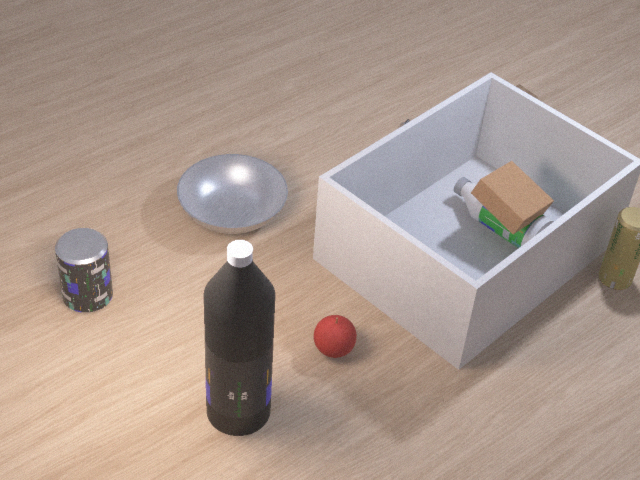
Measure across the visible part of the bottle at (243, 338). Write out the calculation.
True size: about 8.4 cm
Edge pixels: (205, 338), (273, 338)
Size in pixels = 273 - 205 = 68 px
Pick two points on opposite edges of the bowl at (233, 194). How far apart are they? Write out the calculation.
True size: about 17.6 cm
Edge pixels: (177, 194), (287, 194)
Size in pixels = 287 - 177 = 110 px
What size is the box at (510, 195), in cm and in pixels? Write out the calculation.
True size: about 9.9 cm
Edge pixels: (488, 174), (534, 218)
Size in pixels = sqrt((534 - 488)^2 + (218 - 174)^2) = 64 px
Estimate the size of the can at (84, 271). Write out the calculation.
True size: about 12.6 cm
Edge pixels: (79, 228), (89, 312)
Size in pixels = sqrt((89 - 79)^2 + (312 - 228)^2) = 85 px
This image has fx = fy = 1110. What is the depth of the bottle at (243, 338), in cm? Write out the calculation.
Distance from the camera = focal length * true size / size in pixels = 1110 * 8.4 / 68 = 137.1 cm
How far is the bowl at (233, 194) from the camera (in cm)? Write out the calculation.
Distance from the camera = focal length * true size / size in pixels = 1110 * 17.6 / 110 = 177.6 cm
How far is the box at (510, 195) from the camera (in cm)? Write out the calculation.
Distance from the camera = focal length * true size / size in pixels = 1110 * 9.9 / 64 = 171.7 cm
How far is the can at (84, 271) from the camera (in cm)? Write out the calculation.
Distance from the camera = focal length * true size / size in pixels = 1110 * 12.6 / 85 = 164.5 cm
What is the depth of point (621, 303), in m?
1.706
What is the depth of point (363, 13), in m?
2.247
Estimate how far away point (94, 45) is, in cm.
211.4
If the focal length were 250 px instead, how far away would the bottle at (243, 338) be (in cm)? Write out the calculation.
Distance from the camera = focal length * true size / size in pixels = 250 * 8.4 / 68 = 30.9 cm
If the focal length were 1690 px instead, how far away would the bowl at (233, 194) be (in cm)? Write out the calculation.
Distance from the camera = focal length * true size / size in pixels = 1690 * 17.6 / 110 = 270.4 cm
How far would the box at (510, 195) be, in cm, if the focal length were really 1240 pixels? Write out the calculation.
Distance from the camera = focal length * true size / size in pixels = 1240 * 9.9 / 64 = 191.8 cm
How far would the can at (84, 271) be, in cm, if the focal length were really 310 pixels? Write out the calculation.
Distance from the camera = focal length * true size / size in pixels = 310 * 12.6 / 85 = 46.0 cm
